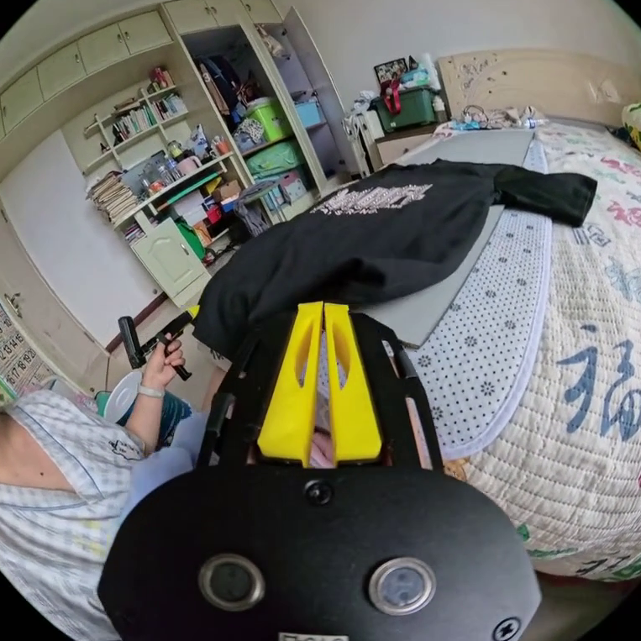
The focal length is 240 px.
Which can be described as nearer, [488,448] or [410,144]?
[488,448]

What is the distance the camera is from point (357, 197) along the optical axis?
1.779ft

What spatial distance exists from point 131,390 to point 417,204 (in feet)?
3.71

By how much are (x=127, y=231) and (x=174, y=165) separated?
69.2 centimetres

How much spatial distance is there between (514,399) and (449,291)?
119mm

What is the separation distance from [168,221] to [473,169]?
2.09 m

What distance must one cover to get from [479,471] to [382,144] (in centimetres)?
219.3

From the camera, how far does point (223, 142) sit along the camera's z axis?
1.70 m

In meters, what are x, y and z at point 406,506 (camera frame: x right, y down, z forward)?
(0.019, 0.042, 0.042)

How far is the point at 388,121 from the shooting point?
1.60 meters

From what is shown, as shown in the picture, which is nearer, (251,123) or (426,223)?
(426,223)

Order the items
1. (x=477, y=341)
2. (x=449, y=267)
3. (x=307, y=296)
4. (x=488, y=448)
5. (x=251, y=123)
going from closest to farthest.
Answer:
(x=488, y=448) < (x=477, y=341) < (x=449, y=267) < (x=307, y=296) < (x=251, y=123)

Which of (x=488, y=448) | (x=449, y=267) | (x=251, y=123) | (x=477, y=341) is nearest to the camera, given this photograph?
(x=488, y=448)

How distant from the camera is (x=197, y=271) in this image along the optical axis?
6.465 feet

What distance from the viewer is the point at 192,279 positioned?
1.96m

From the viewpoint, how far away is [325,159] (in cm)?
259.1

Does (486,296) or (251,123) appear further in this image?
(251,123)

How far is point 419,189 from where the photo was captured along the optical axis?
43.8 centimetres

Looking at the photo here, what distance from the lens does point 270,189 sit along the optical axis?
63.64 inches

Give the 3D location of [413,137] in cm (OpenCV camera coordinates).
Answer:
(71.5, -138.9, 140.2)

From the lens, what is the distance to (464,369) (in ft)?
0.54

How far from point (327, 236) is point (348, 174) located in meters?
2.84

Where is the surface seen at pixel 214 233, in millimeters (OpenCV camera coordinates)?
(-1127, -909, 2274)
